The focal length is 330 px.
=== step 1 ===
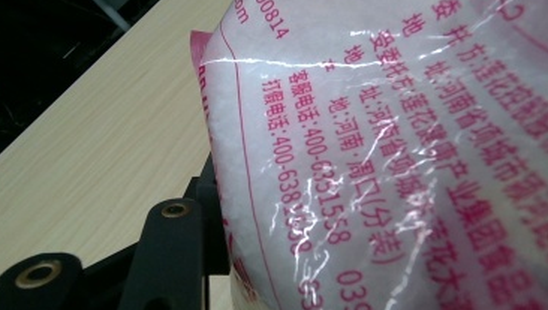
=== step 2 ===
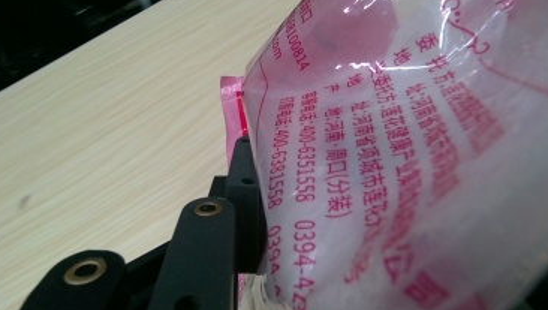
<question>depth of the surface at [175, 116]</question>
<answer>About 29.3 centimeters.</answer>
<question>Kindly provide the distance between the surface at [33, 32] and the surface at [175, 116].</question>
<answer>About 161.3 centimeters apart.</answer>
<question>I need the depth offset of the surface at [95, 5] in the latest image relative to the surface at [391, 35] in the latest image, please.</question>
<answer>Roughly 167.0 centimeters farther from the camera.</answer>
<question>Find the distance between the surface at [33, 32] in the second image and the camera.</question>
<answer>I'd say 145.2 centimeters.</answer>
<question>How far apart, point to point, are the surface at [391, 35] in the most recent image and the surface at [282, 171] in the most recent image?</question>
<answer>They're about 5.6 centimeters apart.</answer>
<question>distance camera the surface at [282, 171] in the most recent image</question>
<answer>Depth: 8.5 centimeters.</answer>
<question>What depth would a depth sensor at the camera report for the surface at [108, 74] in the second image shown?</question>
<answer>36.3 centimeters from the camera.</answer>
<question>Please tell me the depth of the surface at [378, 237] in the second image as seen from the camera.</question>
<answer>Roughly 6.5 centimeters from the viewpoint.</answer>
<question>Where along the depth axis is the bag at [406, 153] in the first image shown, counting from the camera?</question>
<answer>The bag at [406, 153] in the first image shown sits about 6.6 centimeters away.</answer>
